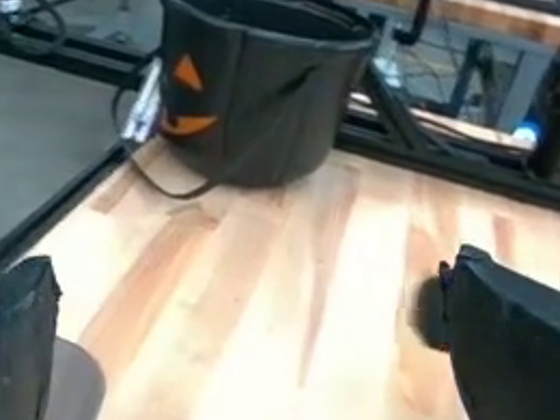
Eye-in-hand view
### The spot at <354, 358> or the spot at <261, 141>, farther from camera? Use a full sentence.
Between the spot at <354, 358> and the spot at <261, 141>, the more distant from the lens is the spot at <261, 141>.

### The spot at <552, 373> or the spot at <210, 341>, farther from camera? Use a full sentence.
Between the spot at <552, 373> and the spot at <210, 341>, the more distant from the lens is the spot at <210, 341>.

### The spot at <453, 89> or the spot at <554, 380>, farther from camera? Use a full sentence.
Between the spot at <453, 89> and the spot at <554, 380>, the more distant from the lens is the spot at <453, 89>.

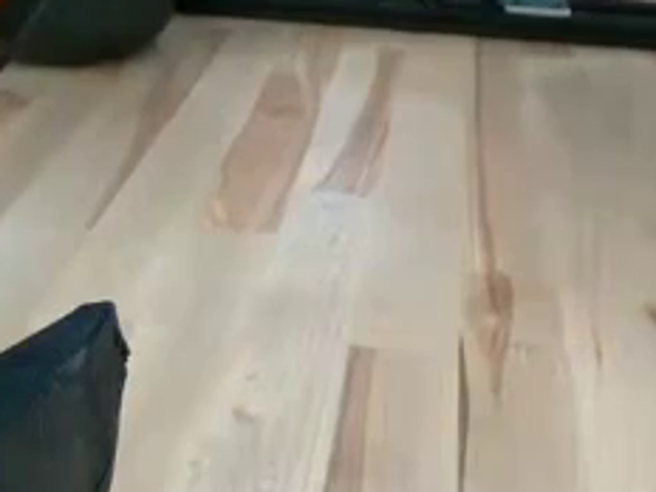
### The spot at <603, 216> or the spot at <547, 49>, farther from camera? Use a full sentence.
Between the spot at <603, 216> and the spot at <547, 49>, the more distant from the lens is the spot at <547, 49>.

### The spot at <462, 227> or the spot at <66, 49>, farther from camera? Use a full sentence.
Between the spot at <462, 227> and the spot at <66, 49>, the more distant from the lens is the spot at <66, 49>.

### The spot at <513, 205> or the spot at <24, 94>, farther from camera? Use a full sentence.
Between the spot at <513, 205> and the spot at <24, 94>, the more distant from the lens is the spot at <24, 94>.

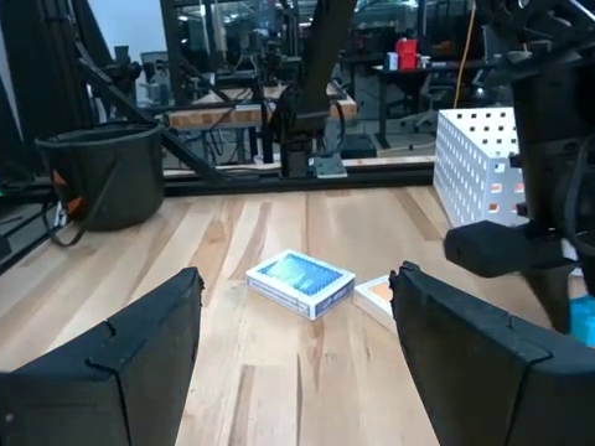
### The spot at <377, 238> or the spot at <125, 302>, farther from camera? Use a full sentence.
Between the spot at <377, 238> and the spot at <125, 302>, the more distant from the lens is the spot at <377, 238>.

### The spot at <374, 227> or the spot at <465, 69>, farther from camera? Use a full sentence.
Between the spot at <374, 227> and the spot at <465, 69>, the more distant from the lens is the spot at <465, 69>.

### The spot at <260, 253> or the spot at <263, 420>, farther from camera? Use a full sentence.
Between the spot at <260, 253> and the spot at <263, 420>, the more distant from the lens is the spot at <260, 253>.

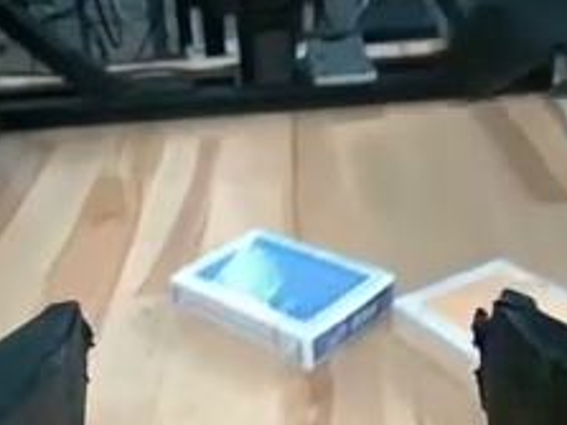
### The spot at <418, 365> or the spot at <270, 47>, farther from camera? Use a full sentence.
Between the spot at <418, 365> and the spot at <270, 47>, the more distant from the lens is the spot at <270, 47>.

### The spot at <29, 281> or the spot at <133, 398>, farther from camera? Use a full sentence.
Between the spot at <29, 281> and the spot at <133, 398>, the more distant from the lens is the spot at <29, 281>.

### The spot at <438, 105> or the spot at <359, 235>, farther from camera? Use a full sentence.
Between the spot at <438, 105> and the spot at <359, 235>, the more distant from the lens is the spot at <438, 105>.

